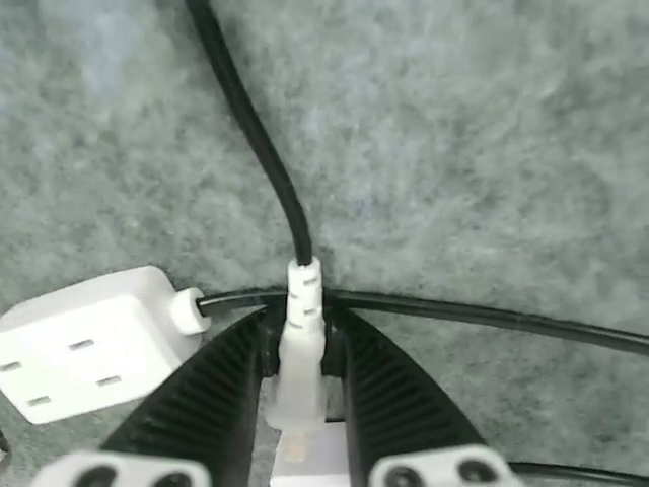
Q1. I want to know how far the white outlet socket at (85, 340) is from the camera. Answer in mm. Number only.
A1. 107

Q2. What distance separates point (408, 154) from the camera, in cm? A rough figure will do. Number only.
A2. 9

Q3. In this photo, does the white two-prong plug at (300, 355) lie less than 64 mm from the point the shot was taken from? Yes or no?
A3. No.

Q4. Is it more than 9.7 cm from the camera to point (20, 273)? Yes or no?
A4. Yes.

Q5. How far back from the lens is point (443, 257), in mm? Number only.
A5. 100

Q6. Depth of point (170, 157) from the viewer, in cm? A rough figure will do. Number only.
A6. 10

